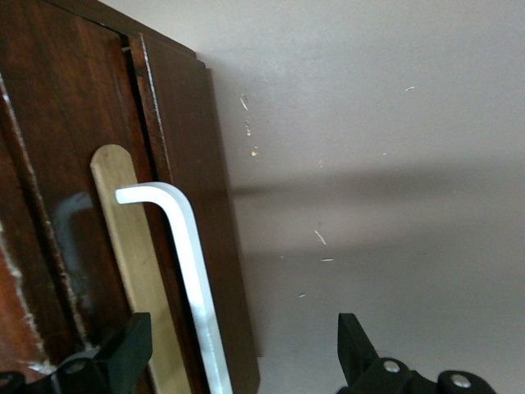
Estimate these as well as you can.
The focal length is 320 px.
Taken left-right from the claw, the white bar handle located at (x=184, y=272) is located 3.0 cm to the left.
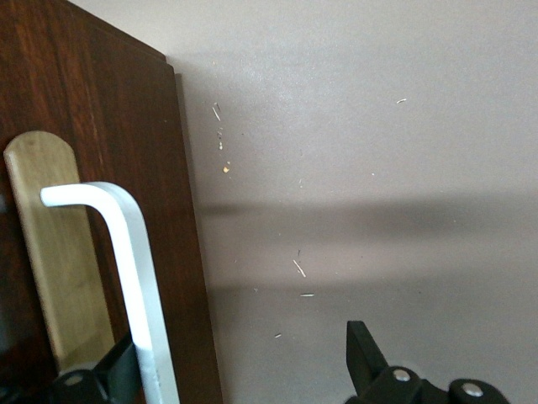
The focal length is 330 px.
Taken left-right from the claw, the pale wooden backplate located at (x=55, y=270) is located 7.4 cm to the left.
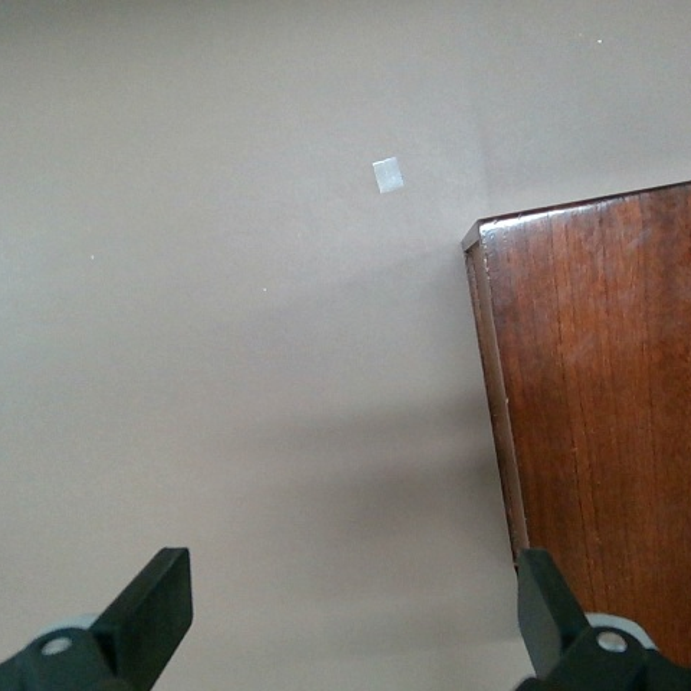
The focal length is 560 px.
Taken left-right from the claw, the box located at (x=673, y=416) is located 18.5 cm to the right.
